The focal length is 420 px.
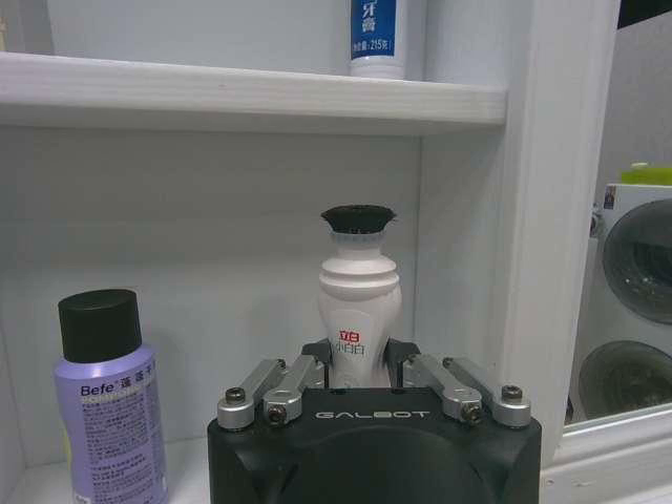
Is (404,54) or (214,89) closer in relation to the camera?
(214,89)

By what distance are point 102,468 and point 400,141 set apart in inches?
10.07

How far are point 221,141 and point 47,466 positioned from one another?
0.756ft

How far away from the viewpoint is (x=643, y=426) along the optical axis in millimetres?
256

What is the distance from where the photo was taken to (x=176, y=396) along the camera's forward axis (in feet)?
0.901

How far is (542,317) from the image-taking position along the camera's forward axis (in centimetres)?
21.1

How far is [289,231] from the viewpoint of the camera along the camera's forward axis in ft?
0.905

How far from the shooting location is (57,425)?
25.5 cm

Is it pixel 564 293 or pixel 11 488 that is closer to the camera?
pixel 564 293

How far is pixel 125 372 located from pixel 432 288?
0.626ft

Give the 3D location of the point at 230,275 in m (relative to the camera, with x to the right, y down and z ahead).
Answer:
(-0.071, 0.012, 0.271)

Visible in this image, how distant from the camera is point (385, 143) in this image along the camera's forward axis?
282 mm

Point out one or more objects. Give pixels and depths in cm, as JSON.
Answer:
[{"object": "small white bottle", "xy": [359, 305], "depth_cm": 18.0}, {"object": "purple bottle", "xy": [108, 394], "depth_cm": 19.1}]

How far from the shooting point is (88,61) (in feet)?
0.490

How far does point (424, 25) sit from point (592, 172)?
141 millimetres

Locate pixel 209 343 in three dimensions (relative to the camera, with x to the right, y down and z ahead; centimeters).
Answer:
(-8.6, 5.8, 27.5)

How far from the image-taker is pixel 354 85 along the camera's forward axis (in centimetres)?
17.7

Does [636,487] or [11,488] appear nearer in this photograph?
[11,488]
